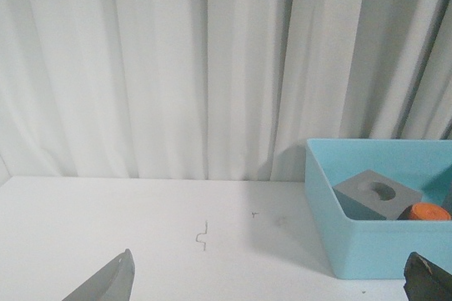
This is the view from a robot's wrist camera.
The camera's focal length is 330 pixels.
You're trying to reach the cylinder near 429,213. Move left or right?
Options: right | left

right

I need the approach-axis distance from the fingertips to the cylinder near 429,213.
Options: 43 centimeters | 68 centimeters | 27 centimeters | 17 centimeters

27 centimeters

